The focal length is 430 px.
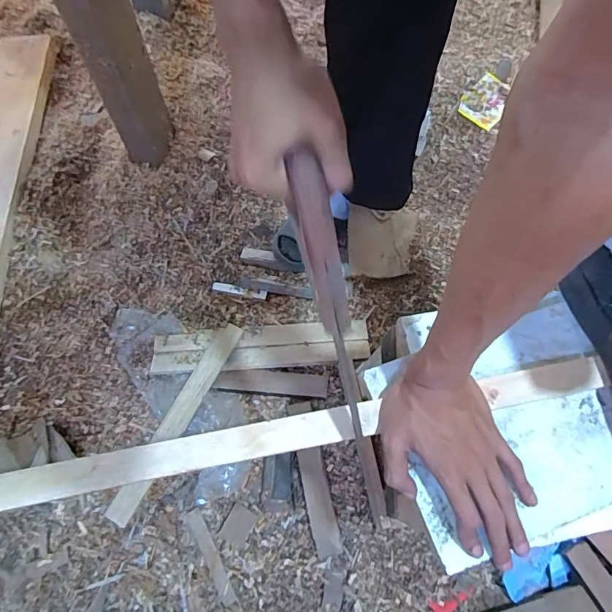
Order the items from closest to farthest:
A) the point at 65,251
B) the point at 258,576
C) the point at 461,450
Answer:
the point at 461,450 < the point at 258,576 < the point at 65,251

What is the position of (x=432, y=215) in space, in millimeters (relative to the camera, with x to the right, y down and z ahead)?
(265, -189, 908)

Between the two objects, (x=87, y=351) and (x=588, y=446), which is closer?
(x=588, y=446)

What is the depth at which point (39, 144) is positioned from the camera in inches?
36.32

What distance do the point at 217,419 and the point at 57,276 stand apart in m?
0.41

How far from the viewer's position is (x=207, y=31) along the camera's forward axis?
110.9 cm

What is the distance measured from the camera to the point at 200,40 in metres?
1.09

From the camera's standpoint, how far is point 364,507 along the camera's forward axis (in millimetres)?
669

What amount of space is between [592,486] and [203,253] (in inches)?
26.98

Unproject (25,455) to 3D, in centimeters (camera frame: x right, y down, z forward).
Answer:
(-41.5, 22.1, 64.2)

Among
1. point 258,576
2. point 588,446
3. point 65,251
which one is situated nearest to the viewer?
point 588,446

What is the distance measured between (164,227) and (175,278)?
107mm

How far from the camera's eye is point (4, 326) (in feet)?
2.52

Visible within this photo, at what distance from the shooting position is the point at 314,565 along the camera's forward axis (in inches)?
25.44

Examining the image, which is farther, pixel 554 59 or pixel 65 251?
pixel 65 251

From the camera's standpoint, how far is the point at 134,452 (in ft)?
1.19

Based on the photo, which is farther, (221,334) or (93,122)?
(93,122)

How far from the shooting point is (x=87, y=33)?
0.62 metres

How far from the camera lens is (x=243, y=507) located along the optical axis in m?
0.68

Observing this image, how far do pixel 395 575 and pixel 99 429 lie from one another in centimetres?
51.4

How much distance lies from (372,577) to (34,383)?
2.055 feet

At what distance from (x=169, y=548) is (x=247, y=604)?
0.14m

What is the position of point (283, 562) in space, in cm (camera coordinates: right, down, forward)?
(-3.4, 38.6, 65.2)
